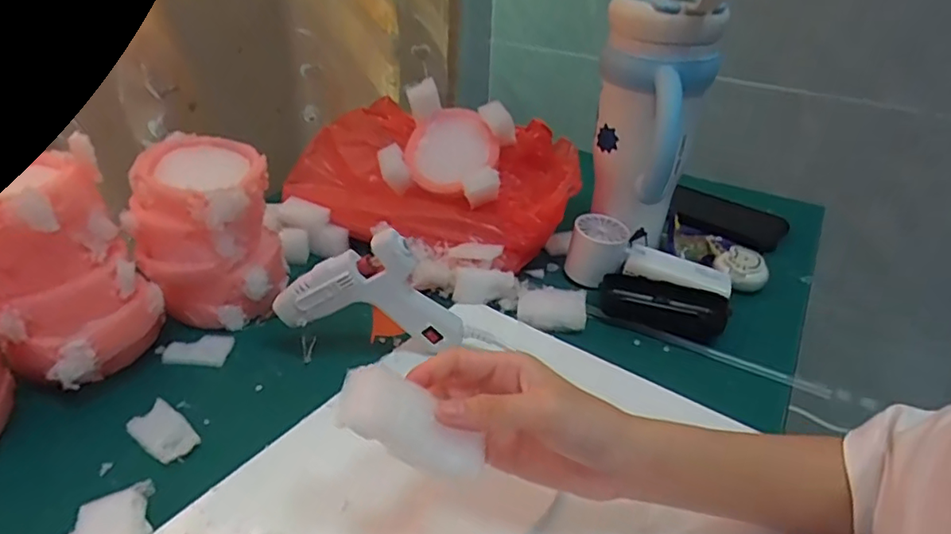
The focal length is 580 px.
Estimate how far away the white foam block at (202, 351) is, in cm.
46.8
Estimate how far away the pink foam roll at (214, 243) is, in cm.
50.2
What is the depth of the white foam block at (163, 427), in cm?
39.5
